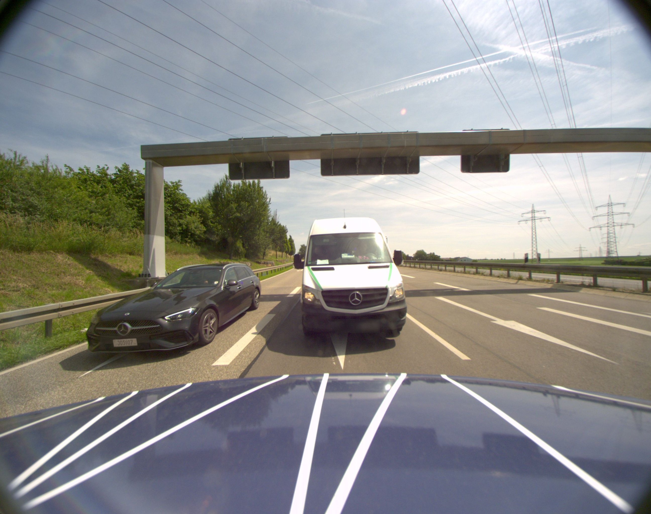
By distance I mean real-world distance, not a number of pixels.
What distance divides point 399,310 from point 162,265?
1116 cm

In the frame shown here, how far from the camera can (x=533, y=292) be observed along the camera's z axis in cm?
917

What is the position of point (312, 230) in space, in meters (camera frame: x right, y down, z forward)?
(-0.35, -0.70, 5.56)

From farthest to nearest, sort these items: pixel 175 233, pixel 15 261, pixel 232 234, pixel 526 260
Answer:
pixel 232 234 > pixel 175 233 > pixel 526 260 > pixel 15 261

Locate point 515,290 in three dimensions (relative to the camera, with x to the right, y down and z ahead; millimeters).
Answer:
(7957, 1317, 9620)

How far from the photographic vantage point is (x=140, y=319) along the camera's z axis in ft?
12.3

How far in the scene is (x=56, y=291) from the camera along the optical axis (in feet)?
23.3

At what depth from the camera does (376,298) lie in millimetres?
3695

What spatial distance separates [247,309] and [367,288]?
461cm

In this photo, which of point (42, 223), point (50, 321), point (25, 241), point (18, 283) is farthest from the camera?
point (42, 223)

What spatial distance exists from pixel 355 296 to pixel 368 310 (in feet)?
0.98

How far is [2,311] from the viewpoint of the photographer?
5.55 meters

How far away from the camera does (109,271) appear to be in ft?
32.2

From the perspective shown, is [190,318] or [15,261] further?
[15,261]

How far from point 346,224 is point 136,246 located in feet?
41.8

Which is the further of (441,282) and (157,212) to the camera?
(441,282)

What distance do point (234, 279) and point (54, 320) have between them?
11.5 feet

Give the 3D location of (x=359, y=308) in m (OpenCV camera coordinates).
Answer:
(0.51, 0.77, 3.61)

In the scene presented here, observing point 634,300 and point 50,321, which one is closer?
point 50,321

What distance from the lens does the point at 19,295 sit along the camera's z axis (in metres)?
6.23

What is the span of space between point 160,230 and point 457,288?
549 inches

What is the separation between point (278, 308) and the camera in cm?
777

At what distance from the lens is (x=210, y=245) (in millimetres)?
22682
